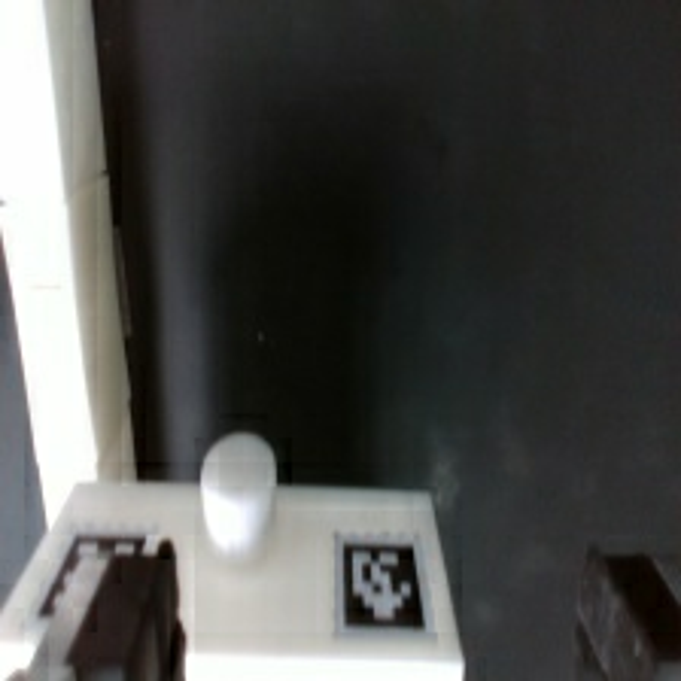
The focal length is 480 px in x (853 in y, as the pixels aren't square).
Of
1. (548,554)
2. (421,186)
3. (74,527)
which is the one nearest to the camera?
(74,527)

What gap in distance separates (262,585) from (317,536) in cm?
1.8

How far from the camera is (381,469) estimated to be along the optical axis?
0.21m

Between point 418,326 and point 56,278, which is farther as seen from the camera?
point 418,326

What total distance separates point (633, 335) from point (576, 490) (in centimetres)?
4.4

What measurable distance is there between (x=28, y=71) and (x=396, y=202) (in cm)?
12.3

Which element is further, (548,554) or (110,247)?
(548,554)

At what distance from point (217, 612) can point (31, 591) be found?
0.162 feet

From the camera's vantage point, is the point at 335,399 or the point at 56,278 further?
the point at 335,399

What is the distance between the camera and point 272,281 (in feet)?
0.62

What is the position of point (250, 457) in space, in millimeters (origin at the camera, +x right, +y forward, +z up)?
(-25, 128, -18)

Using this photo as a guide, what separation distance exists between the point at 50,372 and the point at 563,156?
0.19 metres

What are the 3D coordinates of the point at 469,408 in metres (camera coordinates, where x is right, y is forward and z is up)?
(0.052, 0.202, -0.017)

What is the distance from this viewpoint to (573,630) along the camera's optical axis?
22.7cm

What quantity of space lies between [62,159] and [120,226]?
30 mm

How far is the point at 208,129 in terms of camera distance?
177 mm

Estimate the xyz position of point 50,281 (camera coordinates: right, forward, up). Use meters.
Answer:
(-0.098, 0.160, 0.010)

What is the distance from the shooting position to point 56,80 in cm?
15.1

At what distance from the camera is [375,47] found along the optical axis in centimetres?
17.2

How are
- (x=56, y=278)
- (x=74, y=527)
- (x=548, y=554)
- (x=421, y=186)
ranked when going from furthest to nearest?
(x=548, y=554), (x=421, y=186), (x=56, y=278), (x=74, y=527)

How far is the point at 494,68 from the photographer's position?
174 mm

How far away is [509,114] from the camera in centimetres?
17.8

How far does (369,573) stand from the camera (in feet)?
0.43
